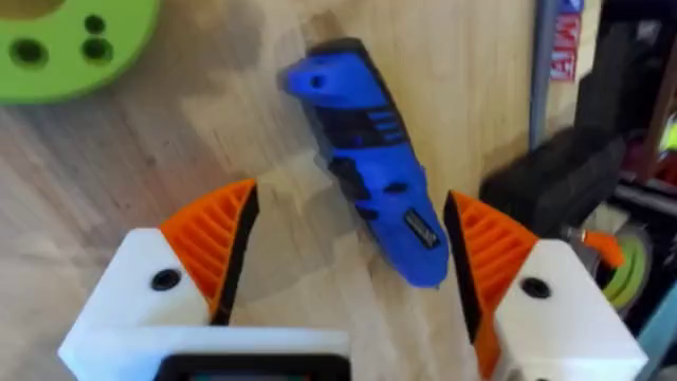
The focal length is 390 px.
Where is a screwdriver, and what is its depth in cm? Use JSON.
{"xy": [369, 159], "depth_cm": 21.4}
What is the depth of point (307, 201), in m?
0.242
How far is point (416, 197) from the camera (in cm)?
23.9
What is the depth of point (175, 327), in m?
0.120
